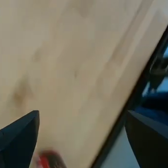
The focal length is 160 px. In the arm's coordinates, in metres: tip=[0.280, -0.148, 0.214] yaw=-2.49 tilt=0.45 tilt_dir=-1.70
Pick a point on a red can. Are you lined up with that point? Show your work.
Red can: at (50, 164)
Where the gripper would land: (35, 95)
Error right in the image ≈ 0.017 m
Error up in the image ≈ -0.118 m
Image right, in the arm's axes = (cos(yaw), sin(yaw)) = (cos(-2.49), sin(-2.49)) = (-0.795, -0.606)
Image up, in the arm's axes = (-sin(yaw), cos(yaw)) = (0.606, -0.795)
Move = error right × image right + error up × image up = 0.017 × (-0.795, -0.606) + (-0.118) × (0.606, -0.795) = (-0.085, 0.084) m
Goal = tip + move = (0.280, -0.148) + (-0.085, 0.084) = (0.195, -0.064) m
Distance to move = √((-0.085)² + 0.084²) = 0.120 m
Lined up (within 0.02 m)? 0.120 ≥ 0.02, so no
